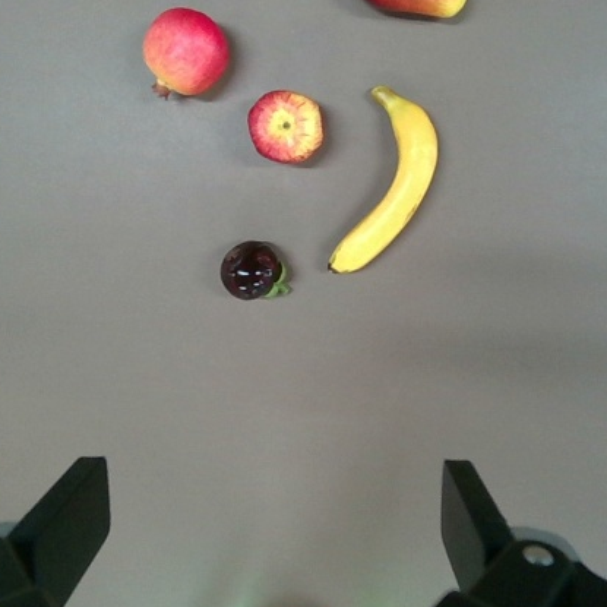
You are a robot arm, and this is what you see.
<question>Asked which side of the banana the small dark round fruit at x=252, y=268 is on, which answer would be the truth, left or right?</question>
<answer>left</answer>
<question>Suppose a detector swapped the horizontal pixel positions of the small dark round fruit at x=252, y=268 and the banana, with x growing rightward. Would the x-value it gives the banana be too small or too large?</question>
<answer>too small</answer>
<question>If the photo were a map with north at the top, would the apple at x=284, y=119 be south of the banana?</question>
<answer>no</answer>
